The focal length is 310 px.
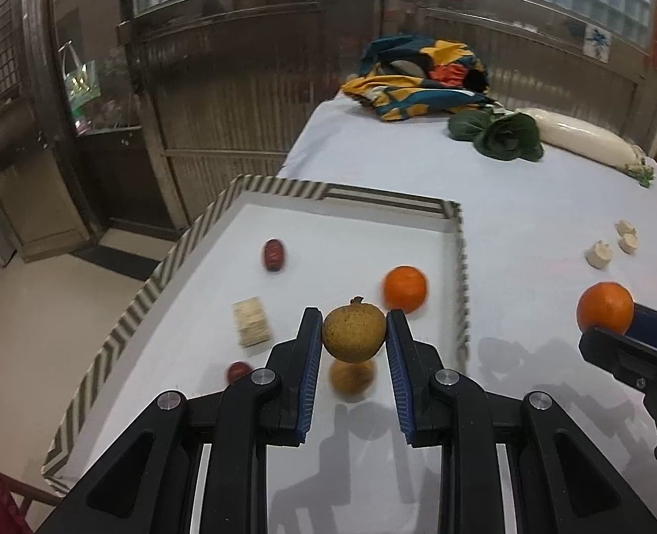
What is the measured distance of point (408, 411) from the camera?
0.244 ft

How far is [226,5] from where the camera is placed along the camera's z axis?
22.08 inches

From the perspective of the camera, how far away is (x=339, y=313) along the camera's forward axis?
4.62 inches

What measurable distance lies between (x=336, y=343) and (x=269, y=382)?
0.129 ft

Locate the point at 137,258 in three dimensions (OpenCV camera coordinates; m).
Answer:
(-1.004, -0.029, 1.419)

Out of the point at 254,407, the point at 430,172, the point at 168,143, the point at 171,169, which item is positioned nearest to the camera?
the point at 254,407

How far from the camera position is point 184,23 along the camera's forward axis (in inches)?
23.94

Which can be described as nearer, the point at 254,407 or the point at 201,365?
the point at 254,407

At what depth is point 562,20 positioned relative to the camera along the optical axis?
0.38 m

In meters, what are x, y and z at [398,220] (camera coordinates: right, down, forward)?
(0.067, -0.045, 0.294)

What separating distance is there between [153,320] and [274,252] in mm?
116

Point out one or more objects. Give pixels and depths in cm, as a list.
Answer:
- striped tray (387,199): 28.4 cm
- red date (274,255): 25.7 cm
- brown pear (354,330): 11.1 cm
- pale block (251,321): 19.6 cm

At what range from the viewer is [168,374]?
0.19 m

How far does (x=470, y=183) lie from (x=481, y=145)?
0.400 ft

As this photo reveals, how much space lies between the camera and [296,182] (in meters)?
0.30

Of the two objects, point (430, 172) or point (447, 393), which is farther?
point (430, 172)

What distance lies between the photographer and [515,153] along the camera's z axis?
0.41 meters

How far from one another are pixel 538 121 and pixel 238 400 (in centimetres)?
61.5
